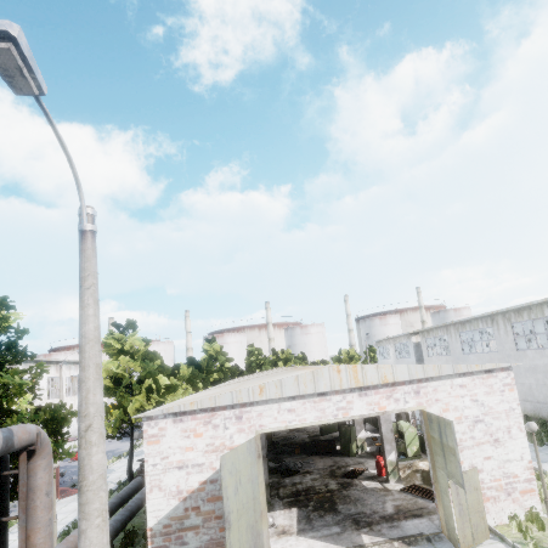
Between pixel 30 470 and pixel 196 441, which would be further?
pixel 196 441

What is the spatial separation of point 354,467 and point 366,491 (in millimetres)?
4070

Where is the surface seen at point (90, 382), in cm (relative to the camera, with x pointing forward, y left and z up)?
(617, 274, -168)

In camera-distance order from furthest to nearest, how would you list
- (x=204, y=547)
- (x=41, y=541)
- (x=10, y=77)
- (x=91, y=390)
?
(x=204, y=547), (x=41, y=541), (x=91, y=390), (x=10, y=77)

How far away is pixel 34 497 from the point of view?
1002cm

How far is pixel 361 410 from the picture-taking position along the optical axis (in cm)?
1253

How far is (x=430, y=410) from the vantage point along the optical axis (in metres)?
12.5

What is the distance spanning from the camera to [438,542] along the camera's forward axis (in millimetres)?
11292

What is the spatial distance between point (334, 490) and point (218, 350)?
154 ft

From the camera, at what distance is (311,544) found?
12365 millimetres

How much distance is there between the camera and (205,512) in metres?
11.8

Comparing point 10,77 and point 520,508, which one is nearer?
point 10,77

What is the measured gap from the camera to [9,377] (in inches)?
443

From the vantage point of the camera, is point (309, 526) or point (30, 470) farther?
point (309, 526)

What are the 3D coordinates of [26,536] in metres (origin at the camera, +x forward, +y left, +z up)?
(9.49, 5.73, -6.20)

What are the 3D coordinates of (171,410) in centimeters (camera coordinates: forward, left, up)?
(1225, 308, -428)

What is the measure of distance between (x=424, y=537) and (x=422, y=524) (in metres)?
0.96

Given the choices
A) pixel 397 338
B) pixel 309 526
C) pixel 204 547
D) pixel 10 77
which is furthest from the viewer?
pixel 397 338

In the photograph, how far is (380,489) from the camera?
53.9ft

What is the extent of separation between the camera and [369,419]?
32.0m

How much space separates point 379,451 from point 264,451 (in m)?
8.53

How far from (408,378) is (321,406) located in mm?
3092

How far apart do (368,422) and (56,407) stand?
26.1m
